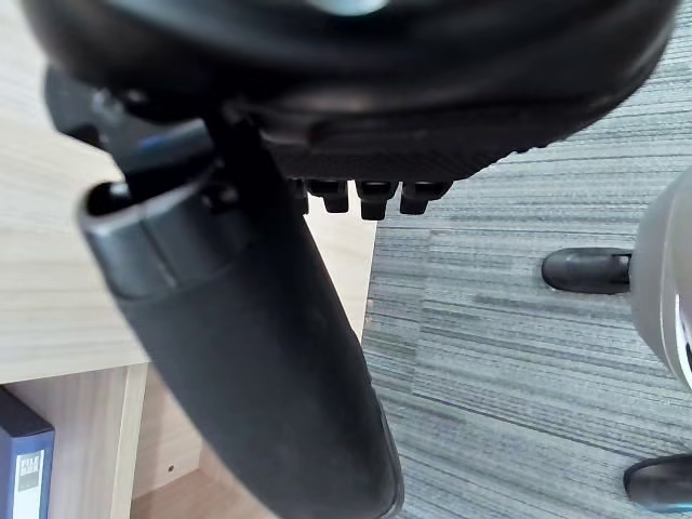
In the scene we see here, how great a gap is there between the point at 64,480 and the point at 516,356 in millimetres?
623

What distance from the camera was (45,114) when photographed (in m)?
0.204

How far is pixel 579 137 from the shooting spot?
0.533 m

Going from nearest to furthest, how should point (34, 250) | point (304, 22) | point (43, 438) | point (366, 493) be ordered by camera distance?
point (304, 22) → point (366, 493) → point (34, 250) → point (43, 438)

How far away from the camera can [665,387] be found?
1.497 ft

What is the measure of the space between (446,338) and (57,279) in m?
0.555

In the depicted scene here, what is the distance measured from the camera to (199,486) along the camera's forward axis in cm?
71.2

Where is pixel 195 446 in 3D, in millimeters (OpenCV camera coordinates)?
(-373, 435, 766)

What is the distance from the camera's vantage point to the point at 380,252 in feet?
2.264

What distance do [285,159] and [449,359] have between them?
0.607m

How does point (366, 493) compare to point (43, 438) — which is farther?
point (43, 438)

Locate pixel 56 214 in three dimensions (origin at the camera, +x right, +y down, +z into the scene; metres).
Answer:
(-0.198, -0.031, 0.216)

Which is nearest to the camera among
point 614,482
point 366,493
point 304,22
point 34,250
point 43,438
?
point 304,22

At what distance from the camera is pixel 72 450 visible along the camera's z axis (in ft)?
1.074

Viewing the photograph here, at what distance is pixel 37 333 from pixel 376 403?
0.841ft

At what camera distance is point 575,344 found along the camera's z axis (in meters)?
0.512

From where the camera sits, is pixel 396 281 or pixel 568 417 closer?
pixel 568 417

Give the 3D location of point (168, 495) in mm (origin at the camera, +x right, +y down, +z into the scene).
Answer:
(-388, 491, 675)

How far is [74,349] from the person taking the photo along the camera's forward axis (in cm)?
23.4

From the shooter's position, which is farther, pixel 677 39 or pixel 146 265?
pixel 677 39

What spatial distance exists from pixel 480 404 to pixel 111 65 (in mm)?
649

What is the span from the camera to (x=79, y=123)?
0.155 feet

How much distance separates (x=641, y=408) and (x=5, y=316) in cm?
71.3
